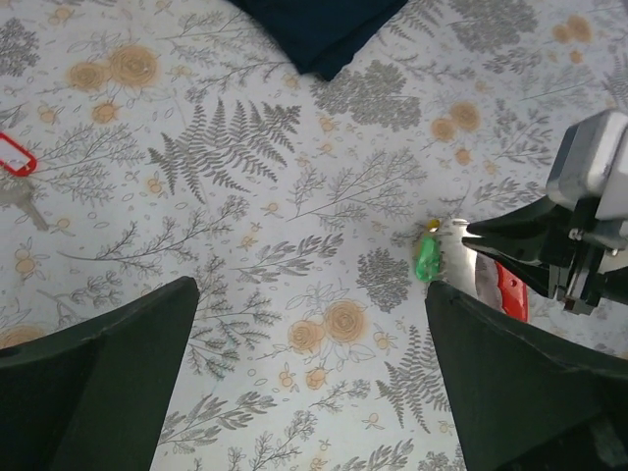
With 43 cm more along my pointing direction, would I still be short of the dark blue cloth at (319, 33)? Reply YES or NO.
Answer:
NO
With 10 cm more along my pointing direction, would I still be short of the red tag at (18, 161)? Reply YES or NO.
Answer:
YES
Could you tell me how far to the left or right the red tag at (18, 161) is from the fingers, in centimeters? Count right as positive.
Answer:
-24.0
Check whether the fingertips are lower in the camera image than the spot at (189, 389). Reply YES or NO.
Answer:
NO
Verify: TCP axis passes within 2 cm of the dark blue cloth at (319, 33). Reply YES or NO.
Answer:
NO
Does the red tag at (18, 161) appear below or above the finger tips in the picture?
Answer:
above
